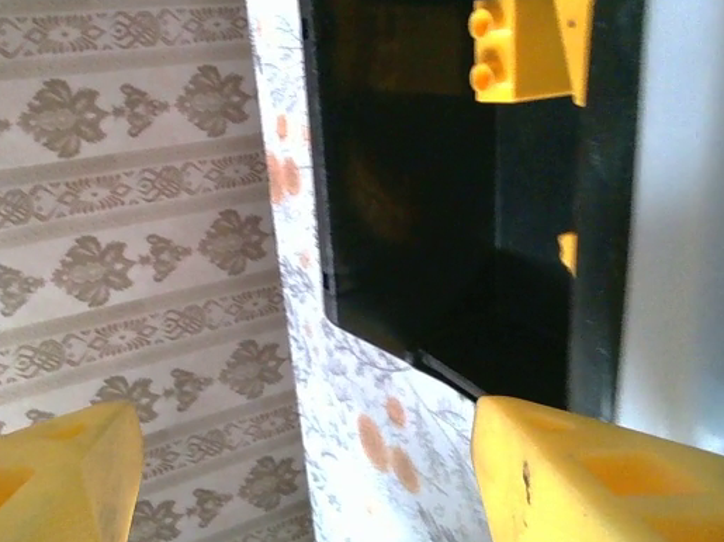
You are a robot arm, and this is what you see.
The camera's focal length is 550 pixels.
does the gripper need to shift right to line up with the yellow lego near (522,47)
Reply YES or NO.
YES
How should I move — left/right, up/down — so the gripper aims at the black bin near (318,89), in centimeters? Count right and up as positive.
(0.5, 3.3)
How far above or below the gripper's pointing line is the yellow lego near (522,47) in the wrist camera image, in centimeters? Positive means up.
4.8
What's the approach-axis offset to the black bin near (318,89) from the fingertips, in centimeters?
11.1
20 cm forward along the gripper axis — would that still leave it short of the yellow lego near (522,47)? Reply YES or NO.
NO
